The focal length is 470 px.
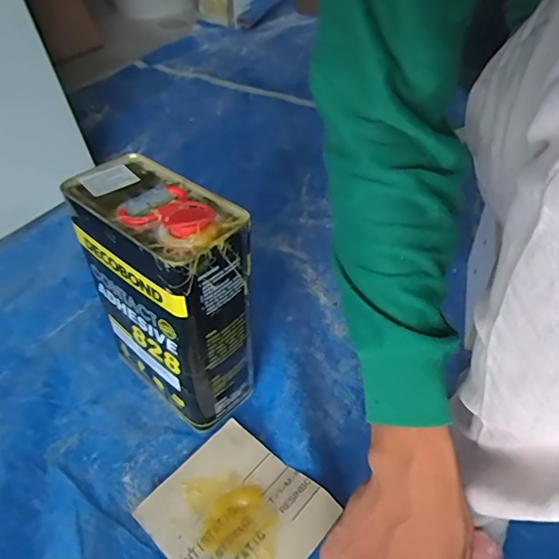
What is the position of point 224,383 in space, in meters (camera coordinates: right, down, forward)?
(-0.057, 0.106, 0.480)

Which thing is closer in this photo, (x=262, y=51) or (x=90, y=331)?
(x=90, y=331)

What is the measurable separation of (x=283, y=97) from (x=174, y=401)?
0.878 metres

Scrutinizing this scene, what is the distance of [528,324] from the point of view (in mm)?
181

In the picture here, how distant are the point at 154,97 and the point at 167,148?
26.2cm

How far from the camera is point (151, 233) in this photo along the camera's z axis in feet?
1.255

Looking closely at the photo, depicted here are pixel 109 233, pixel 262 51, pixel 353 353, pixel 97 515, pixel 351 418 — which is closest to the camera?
pixel 109 233

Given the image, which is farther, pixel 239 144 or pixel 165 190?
pixel 239 144

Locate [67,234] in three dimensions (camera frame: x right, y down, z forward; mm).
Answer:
(-339, -72, 753)

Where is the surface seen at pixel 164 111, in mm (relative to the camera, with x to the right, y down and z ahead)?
(-274, -399, 1116)

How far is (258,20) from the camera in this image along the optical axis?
1.587 m

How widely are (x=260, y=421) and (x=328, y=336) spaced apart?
15.3cm

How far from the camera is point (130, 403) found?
0.534 metres

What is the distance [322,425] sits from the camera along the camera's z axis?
1.685ft

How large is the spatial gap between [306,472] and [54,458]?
0.853ft

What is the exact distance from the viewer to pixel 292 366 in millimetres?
559

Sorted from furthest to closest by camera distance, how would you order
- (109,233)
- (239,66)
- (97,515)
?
1. (239,66)
2. (97,515)
3. (109,233)

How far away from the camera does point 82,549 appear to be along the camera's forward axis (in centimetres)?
41.5

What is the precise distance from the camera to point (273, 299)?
2.098ft

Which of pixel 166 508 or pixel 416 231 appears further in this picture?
pixel 166 508

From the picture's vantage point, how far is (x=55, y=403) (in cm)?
52.5

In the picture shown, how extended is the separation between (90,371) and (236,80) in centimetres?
97.1

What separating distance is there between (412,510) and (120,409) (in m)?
0.349
